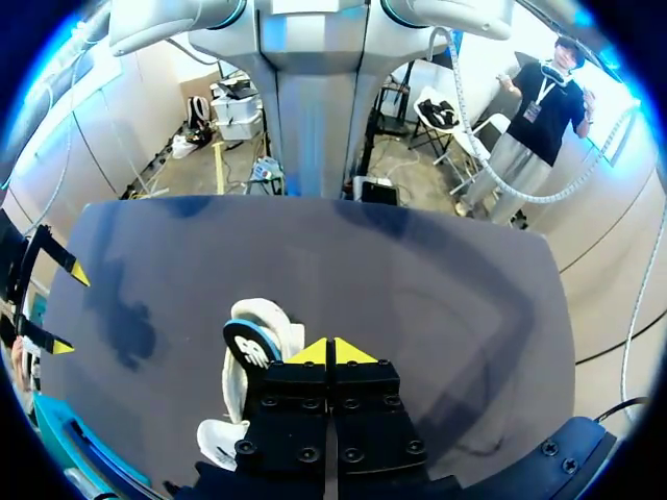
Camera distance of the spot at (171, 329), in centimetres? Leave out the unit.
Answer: 28.6
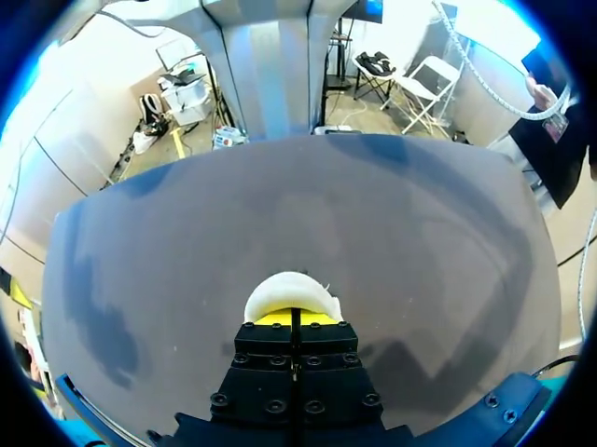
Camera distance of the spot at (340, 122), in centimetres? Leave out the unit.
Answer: 153.0
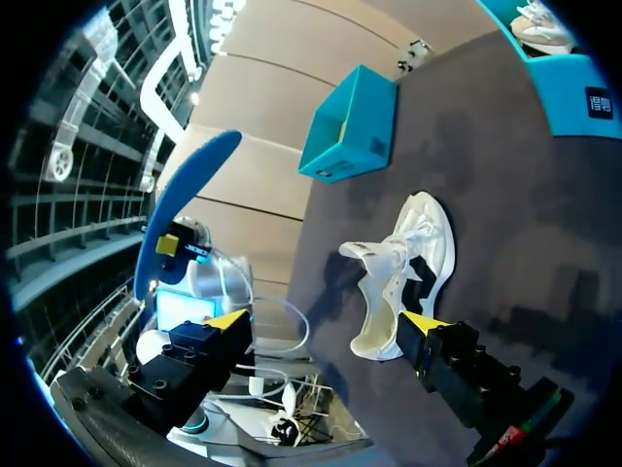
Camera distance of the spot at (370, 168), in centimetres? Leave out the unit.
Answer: 53.1
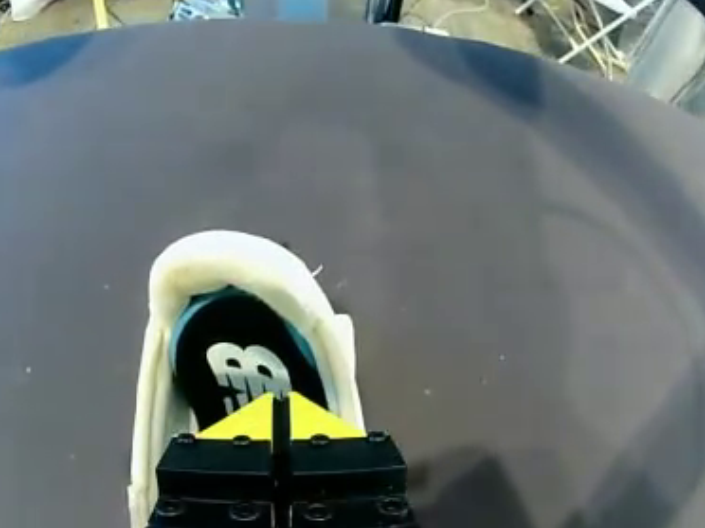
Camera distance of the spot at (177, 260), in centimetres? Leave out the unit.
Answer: 9.5
